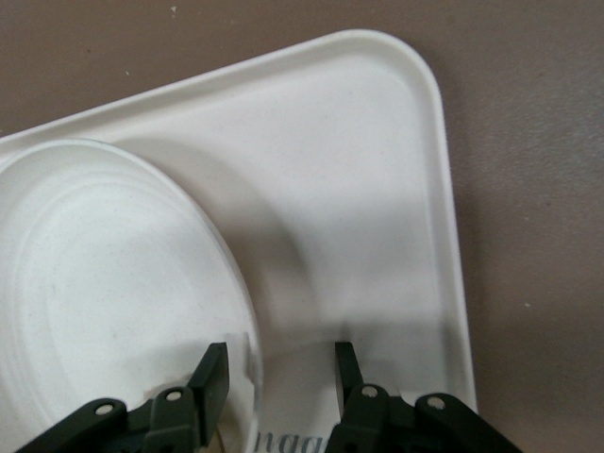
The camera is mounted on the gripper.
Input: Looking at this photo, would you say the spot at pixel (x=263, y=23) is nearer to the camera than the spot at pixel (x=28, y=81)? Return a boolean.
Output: true
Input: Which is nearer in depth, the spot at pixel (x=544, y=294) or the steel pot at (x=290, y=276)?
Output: I can't see the steel pot here.
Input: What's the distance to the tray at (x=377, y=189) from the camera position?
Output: about 14.5 centimetres
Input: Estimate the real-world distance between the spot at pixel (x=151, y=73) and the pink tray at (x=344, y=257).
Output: I don't see the pink tray anywhere in the frame.
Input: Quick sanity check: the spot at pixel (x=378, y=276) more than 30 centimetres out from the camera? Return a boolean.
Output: false
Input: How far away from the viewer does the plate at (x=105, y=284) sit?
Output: about 19.6 centimetres
